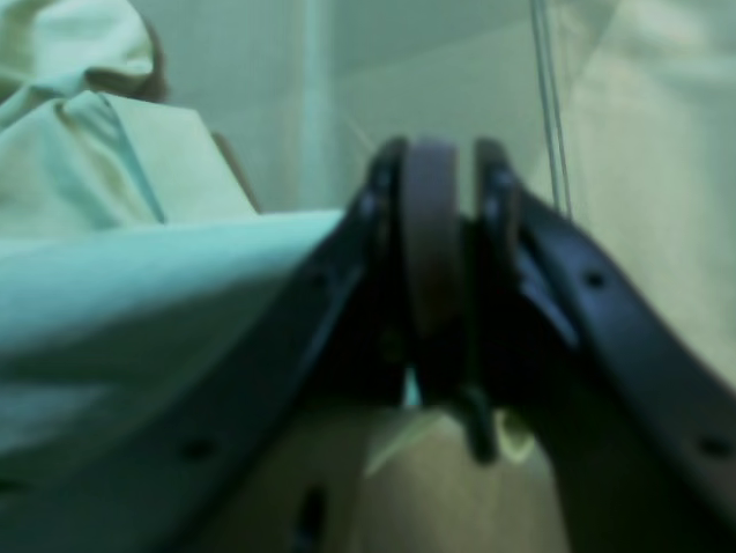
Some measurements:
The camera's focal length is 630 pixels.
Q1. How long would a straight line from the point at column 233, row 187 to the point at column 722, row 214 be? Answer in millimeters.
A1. Roughly 246 mm

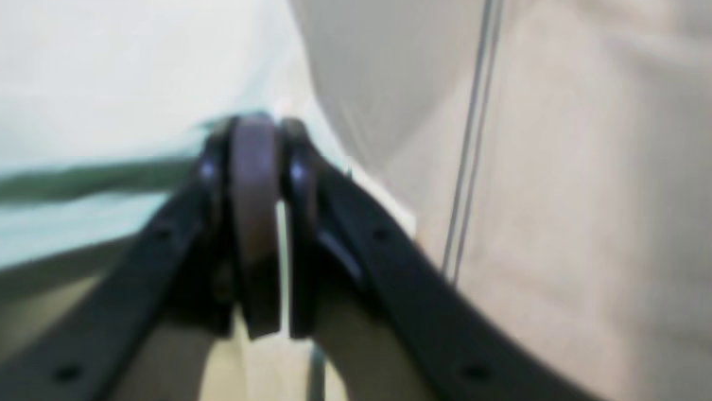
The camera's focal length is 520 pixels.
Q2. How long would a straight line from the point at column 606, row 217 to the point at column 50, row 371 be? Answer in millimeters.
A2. Roughly 284 mm

